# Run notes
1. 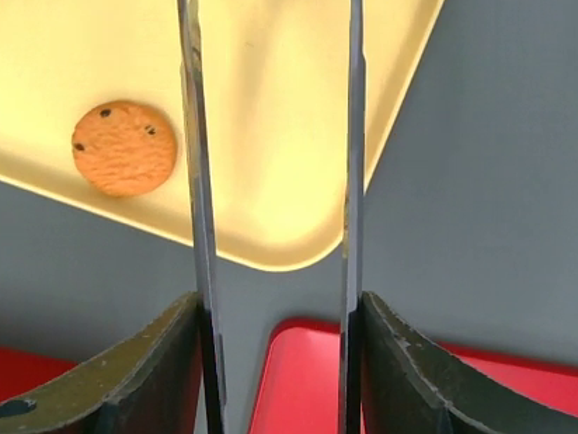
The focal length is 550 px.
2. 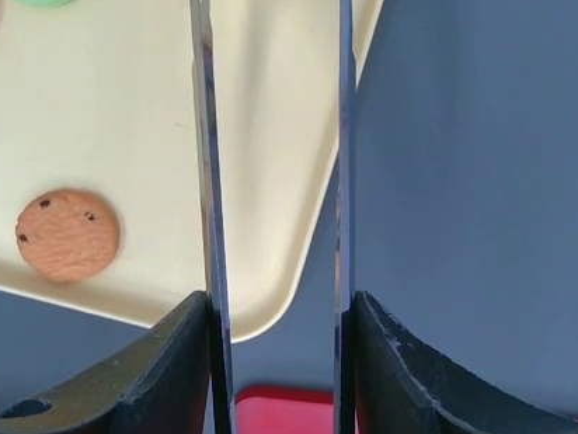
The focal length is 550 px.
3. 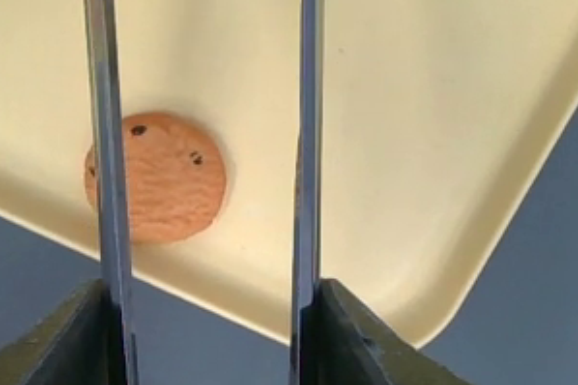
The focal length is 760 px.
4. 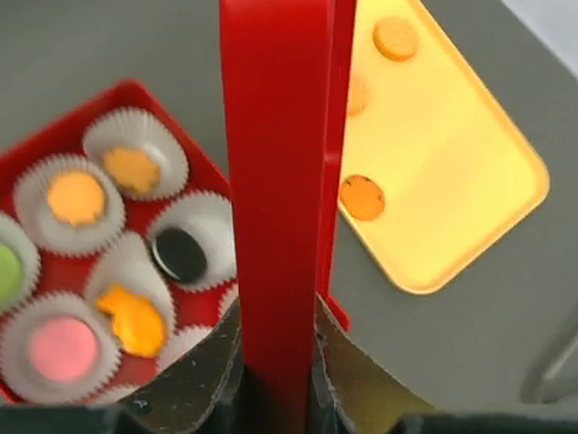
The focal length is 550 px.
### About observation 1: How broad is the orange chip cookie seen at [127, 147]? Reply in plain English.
4.4 centimetres or so.

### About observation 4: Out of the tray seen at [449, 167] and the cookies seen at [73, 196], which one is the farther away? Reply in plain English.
The tray is deeper.

